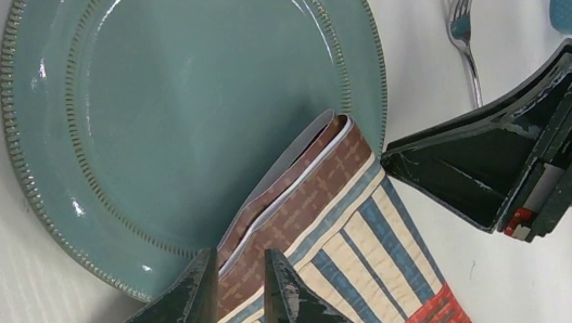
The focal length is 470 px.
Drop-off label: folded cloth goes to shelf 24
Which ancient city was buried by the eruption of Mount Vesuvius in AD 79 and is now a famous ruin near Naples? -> That city was Pompeii.
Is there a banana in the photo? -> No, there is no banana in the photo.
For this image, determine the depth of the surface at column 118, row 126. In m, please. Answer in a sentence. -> From the viewpoint of this photo, the surface at column 118, row 126 is 0.224 metres away.
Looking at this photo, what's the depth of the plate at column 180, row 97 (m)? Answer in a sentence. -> The plate at column 180, row 97 sits 0.244 metres from the camera.
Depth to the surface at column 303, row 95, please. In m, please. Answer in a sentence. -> The camera's distance to the surface at column 303, row 95 comes out to 0.288 metres.
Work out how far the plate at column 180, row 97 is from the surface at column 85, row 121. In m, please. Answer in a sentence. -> Measured in 3D, the distance from the plate at column 180, row 97 to the surface at column 85, row 121 is 0.051 metres.
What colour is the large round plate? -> The plate is a muted green-teal colour.
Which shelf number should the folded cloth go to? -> The folded cloth should go to shelf 24.
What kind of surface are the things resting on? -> They are resting on a white, flat surface that looks like a tabletop.
